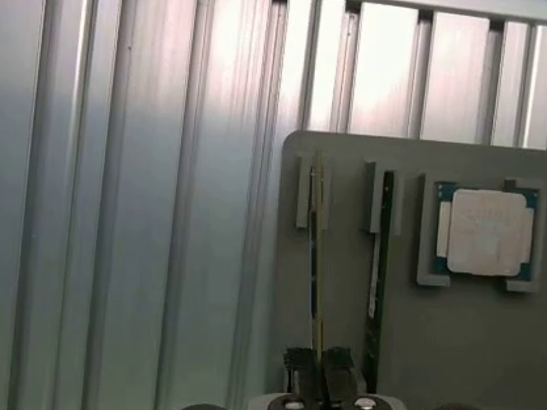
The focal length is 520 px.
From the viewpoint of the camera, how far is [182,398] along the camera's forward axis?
0.930 ft

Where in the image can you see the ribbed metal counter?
(71,212)

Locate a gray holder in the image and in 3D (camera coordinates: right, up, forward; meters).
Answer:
[466, 341], at (0.103, -0.073, 0.271)

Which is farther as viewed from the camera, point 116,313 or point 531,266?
point 116,313

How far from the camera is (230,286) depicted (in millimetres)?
282

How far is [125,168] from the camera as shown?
281 mm

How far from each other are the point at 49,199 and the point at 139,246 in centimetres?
5.5

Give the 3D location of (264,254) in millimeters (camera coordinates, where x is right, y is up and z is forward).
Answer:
(-5, -27, 281)

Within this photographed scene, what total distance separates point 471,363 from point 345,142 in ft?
0.447

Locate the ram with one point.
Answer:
(318, 249)

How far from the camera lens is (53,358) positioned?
284 millimetres

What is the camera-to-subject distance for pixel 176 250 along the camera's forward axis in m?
0.282

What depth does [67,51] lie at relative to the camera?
0.919 ft

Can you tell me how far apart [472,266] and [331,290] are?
7.3 centimetres

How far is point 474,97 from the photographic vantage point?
27.7 cm

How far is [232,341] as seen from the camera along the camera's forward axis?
282mm

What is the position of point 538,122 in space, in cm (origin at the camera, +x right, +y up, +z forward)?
(14.6, 4.5, 27.7)

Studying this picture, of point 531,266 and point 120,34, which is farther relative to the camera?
point 120,34

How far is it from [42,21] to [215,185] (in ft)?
0.420
